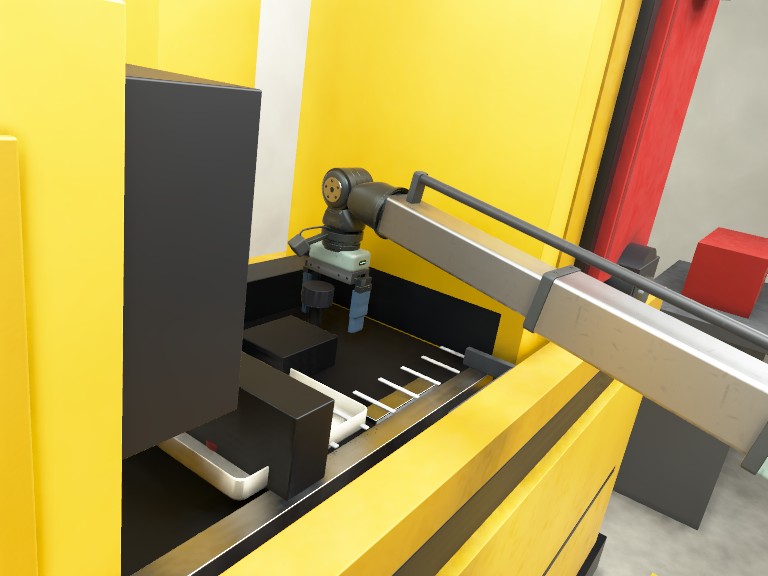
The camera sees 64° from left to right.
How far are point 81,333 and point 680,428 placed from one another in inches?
85.33

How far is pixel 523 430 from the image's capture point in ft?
2.77

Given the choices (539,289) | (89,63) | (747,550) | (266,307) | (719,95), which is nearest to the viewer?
(89,63)

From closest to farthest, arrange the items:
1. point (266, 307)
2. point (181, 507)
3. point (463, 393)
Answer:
point (181, 507), point (463, 393), point (266, 307)

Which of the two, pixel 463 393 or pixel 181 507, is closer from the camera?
pixel 181 507

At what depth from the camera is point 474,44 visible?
928 mm

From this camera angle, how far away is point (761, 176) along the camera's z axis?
3016 millimetres

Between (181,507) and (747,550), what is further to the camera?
(747,550)

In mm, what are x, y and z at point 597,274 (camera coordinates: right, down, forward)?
(375, -24, 1074)

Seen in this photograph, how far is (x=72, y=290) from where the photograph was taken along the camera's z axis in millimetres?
346

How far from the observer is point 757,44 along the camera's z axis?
2.93 m

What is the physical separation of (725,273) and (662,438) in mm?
610

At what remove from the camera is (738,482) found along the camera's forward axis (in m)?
2.47

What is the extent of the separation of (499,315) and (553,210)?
0.622ft

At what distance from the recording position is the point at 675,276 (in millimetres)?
2476

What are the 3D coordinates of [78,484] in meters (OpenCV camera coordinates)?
(-0.195, 0.125, 0.390)

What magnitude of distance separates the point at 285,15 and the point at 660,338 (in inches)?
103.15

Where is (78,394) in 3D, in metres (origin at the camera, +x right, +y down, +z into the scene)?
(-0.185, 0.064, 0.370)

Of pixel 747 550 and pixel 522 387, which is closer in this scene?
pixel 522 387

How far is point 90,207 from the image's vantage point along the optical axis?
340 millimetres

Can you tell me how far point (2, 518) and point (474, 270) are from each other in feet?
1.94

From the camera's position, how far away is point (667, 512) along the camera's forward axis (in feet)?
7.17

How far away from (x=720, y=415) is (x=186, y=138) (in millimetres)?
576
